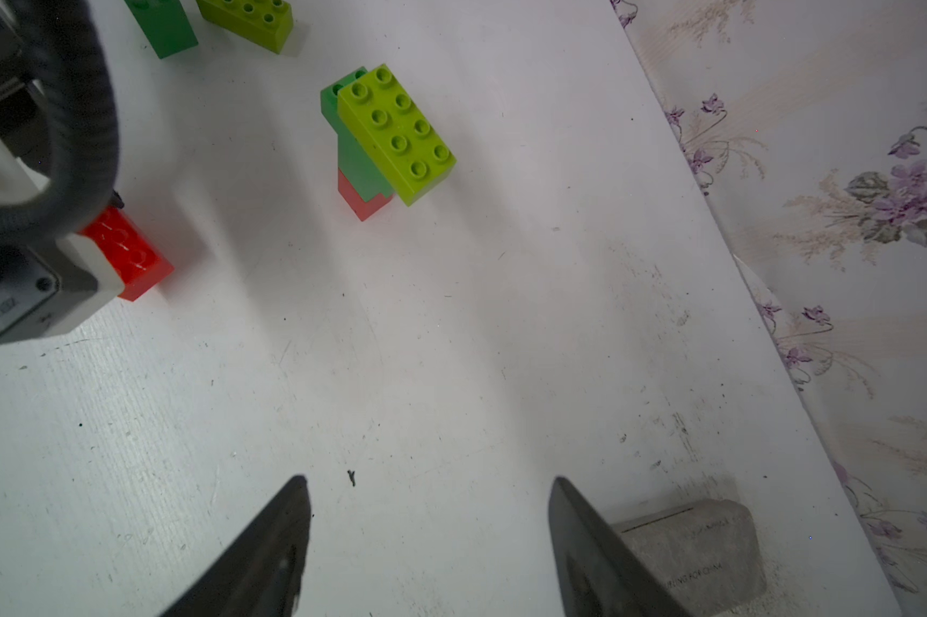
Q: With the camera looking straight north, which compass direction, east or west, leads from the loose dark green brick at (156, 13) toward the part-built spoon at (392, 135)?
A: east
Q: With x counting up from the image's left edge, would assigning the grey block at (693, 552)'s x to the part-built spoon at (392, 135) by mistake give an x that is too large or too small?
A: too large
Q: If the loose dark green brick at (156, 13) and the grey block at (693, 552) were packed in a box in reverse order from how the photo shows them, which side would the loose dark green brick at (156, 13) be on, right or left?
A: right
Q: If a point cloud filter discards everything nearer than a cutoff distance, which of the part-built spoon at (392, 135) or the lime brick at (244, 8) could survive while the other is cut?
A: the lime brick
